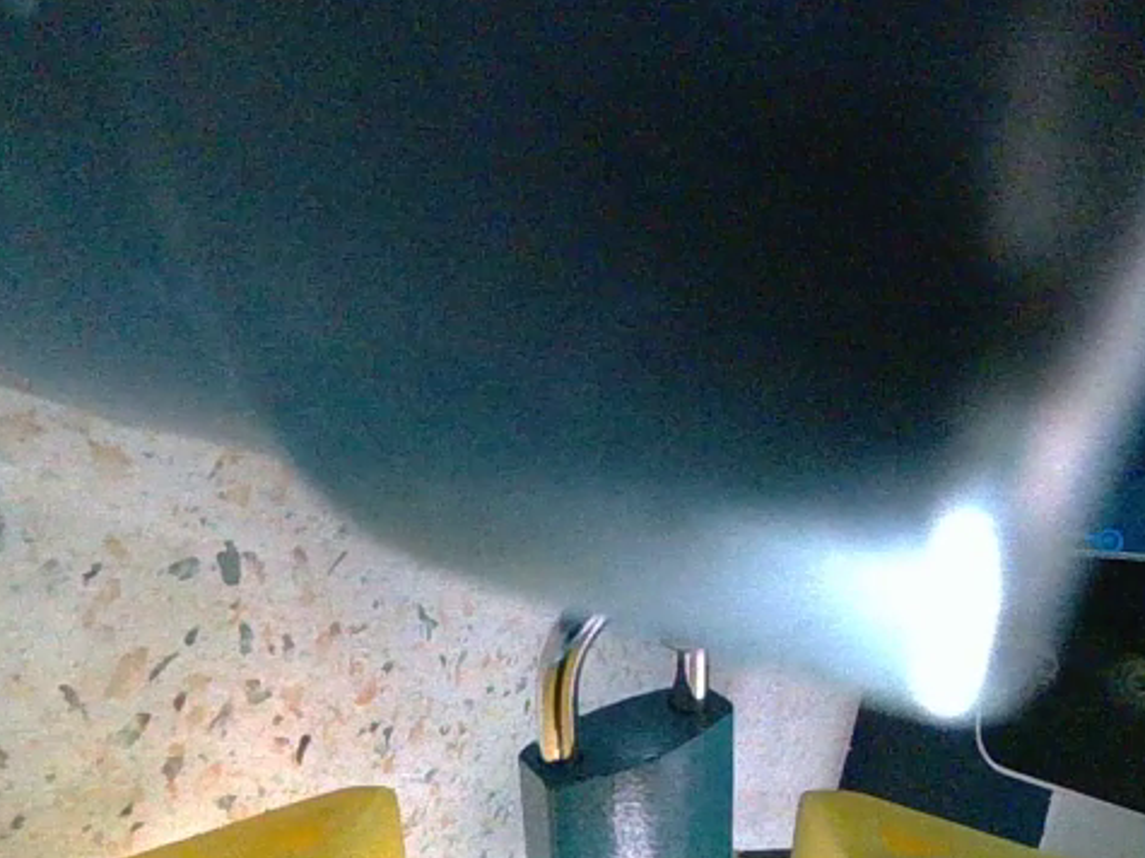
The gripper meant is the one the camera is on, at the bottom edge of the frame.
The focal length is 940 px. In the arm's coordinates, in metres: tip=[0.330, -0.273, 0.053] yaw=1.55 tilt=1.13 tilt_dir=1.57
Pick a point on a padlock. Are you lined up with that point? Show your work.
Padlock: pixel (630, 820)
Spot straight below the gripper: (560, 824)
Offset right in the image ~ 0.006 m
Offset up in the image ~ -0.003 m
Image right, in the arm's axes = (cos(yaw), sin(yaw)) = (cos(1.55), sin(1.55)) = (0.021, 1.000)
Image up, in the arm's axes = (-sin(yaw), cos(yaw)) = (-1.000, 0.021)
Move = offset right * image right + offset up * image up = 0.006 * (0.021, 1.000) + (-0.003) * (-1.000, 0.021) = (0.003, 0.006) m
Goal = tip + move = (0.330, -0.273) + (0.003, 0.006) = (0.333, -0.267) m
Length of the move = sqrt(0.003**2 + 0.006**2) = 0.007 m
Lined up (within 0.02 m)? 0.007 < 0.02, so yes
